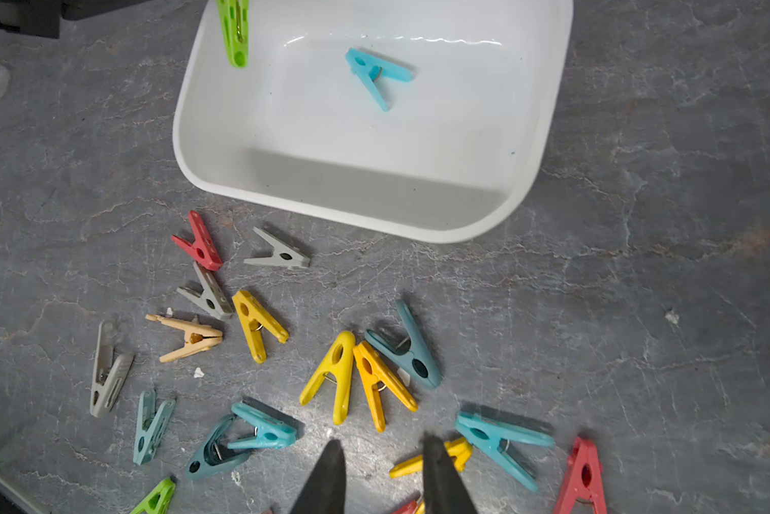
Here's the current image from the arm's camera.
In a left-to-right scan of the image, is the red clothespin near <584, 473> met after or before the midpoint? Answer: After
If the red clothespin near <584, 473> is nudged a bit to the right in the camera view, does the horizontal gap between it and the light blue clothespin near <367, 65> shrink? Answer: No
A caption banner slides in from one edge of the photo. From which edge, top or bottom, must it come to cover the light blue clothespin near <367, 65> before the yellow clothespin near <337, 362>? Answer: Top
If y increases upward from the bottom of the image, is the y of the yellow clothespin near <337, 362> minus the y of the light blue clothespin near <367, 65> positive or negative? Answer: Negative
